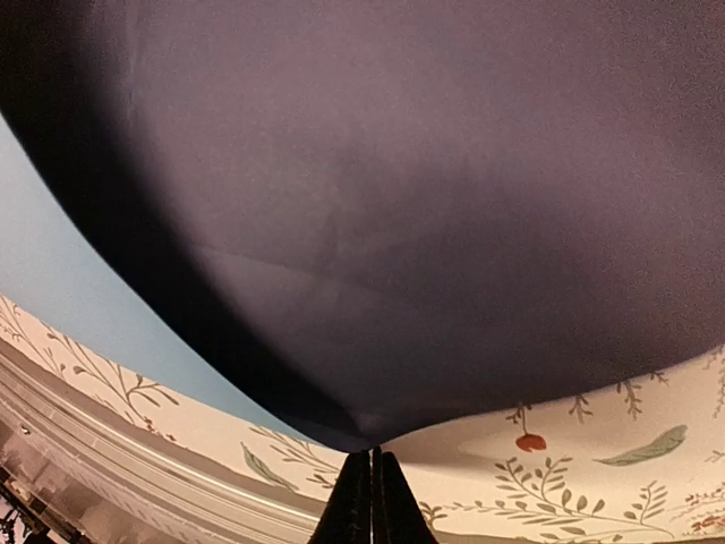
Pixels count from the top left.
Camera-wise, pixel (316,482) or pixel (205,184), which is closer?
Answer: pixel (205,184)
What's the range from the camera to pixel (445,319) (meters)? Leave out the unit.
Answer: 0.072
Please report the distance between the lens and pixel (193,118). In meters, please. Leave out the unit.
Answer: 0.063
